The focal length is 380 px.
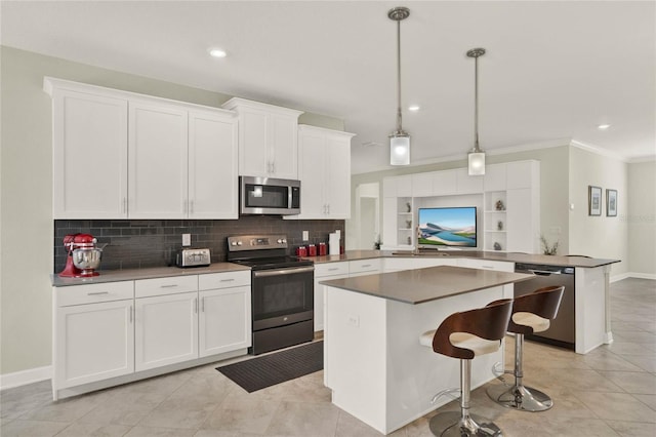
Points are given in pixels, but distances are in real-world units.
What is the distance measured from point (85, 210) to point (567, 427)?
3.85m

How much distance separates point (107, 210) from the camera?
3.21m

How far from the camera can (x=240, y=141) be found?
399 centimetres

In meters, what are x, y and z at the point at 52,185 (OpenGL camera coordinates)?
(-2.24, 0.27, -3.09)

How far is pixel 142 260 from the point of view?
145 inches

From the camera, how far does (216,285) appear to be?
3.50 metres

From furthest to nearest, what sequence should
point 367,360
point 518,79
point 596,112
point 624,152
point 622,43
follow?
point 624,152 → point 596,112 → point 518,79 → point 622,43 → point 367,360

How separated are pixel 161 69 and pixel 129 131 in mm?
674

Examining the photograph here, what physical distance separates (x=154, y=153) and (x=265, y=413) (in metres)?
2.41

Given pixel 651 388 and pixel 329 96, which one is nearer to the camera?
pixel 651 388

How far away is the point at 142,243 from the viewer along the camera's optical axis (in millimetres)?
3682

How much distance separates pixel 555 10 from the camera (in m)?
2.53

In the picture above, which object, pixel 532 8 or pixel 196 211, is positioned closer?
pixel 532 8

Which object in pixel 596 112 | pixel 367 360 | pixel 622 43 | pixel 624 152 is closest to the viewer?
pixel 367 360

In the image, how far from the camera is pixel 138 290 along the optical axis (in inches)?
122

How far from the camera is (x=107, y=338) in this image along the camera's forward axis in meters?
2.95

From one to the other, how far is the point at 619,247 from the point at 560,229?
2.94 meters

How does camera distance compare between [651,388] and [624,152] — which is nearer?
[651,388]

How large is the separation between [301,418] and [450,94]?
11.6ft

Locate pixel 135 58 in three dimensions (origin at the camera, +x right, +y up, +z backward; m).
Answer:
(-1.66, 1.38, -3.28)

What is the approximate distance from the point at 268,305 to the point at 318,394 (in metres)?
1.16

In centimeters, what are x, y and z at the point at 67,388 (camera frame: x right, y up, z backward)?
(-193, -126, -281)

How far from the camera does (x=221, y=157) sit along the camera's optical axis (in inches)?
152
